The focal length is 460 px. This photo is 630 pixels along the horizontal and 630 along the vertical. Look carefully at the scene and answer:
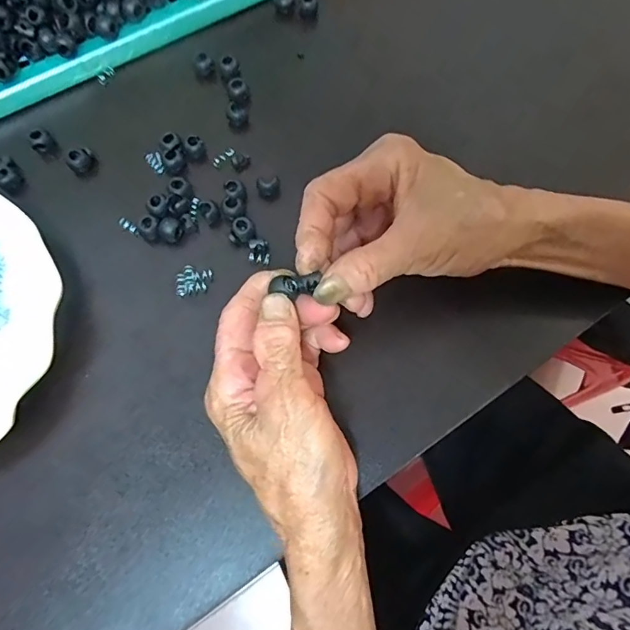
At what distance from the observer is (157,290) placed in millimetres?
307

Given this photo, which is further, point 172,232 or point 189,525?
point 172,232

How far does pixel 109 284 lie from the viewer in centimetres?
31.1

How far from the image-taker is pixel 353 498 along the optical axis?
0.231 m

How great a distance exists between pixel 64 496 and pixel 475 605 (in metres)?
0.308

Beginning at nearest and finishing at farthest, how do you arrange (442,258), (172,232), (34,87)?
(442,258), (172,232), (34,87)

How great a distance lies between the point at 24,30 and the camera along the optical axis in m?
0.330

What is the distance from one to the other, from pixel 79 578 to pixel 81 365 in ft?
0.397

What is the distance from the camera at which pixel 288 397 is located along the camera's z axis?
0.207 meters

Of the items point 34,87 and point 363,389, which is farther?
point 34,87

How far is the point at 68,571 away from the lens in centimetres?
25.1

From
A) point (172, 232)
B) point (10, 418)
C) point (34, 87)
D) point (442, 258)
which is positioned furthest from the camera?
point (34, 87)

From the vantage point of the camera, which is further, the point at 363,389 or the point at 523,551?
the point at 523,551

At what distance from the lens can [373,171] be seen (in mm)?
237

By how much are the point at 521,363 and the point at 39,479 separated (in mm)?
302

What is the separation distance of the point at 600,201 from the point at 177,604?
0.318 m

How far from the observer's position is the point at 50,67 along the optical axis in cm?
34.2

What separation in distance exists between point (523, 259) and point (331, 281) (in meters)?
0.112

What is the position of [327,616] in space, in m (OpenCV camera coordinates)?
(0.006, 0.144, 0.216)

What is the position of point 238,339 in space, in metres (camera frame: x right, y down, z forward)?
(-0.039, 0.013, 0.235)

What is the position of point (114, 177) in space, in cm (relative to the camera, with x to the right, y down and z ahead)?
(-14.3, -9.8, 33.5)

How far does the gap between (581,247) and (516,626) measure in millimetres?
266

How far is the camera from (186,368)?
28.8 centimetres
